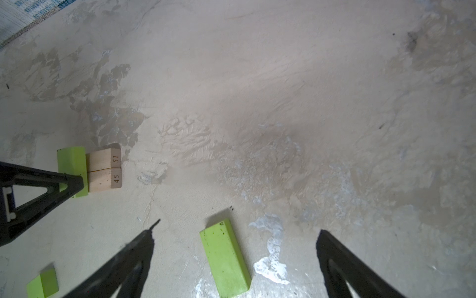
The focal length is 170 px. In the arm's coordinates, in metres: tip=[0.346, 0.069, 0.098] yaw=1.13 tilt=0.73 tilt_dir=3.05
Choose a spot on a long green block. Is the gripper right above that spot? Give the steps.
Long green block: at (42, 287)
Spot straight below the gripper: (257, 216)
Gap right in the picture ≈ -0.281 m
Gap up in the picture ≈ -0.092 m
Picture right, in the arm's axes = (cos(yaw), sin(yaw)) = (cos(1.13), sin(1.13)) = (0.427, 0.904)
Picture up, in the arm's axes = (-sin(yaw), cos(yaw)) = (-0.904, 0.427)
Move = gap right * picture right + gap up * picture up = -0.281 * (0.427, 0.904) + (-0.092) * (-0.904, 0.427) = (-0.037, -0.293) m
Target = tip + move = (0.346, 0.069) + (-0.037, -0.293) = (0.309, -0.224) m
Distance to move = sqrt((-0.037)^2 + (-0.293)^2) = 0.295 m
Lined up (within 0.02 m)? 0.295 >= 0.02, so no
